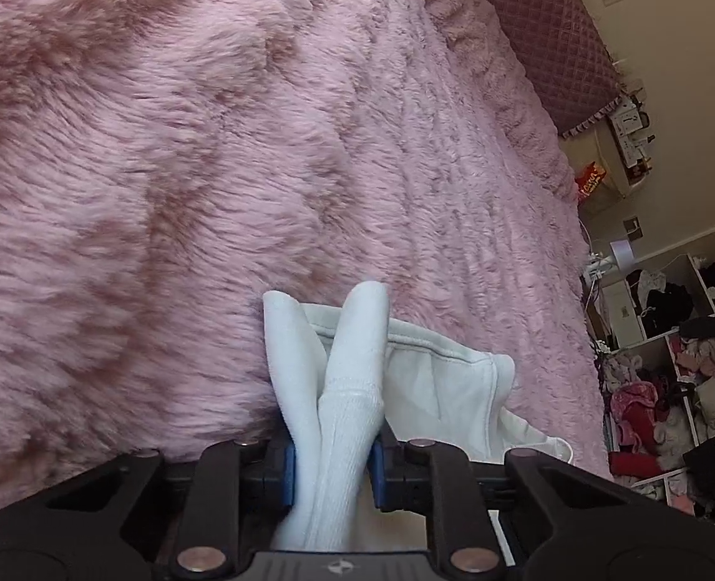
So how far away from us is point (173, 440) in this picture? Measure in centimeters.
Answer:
10.5
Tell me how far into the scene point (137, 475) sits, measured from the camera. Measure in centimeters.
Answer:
7.6
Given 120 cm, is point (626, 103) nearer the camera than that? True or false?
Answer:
False
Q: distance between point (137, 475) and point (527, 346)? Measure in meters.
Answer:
0.441
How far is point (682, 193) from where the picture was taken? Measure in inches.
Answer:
81.6
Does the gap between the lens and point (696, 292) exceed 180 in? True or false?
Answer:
False
